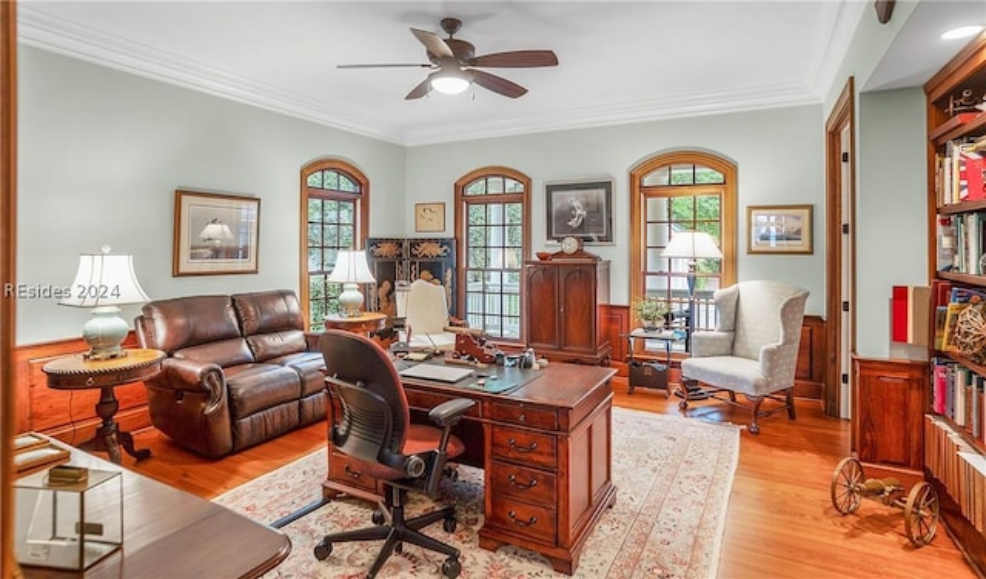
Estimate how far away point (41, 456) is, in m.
1.53
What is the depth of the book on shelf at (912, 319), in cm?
297.7
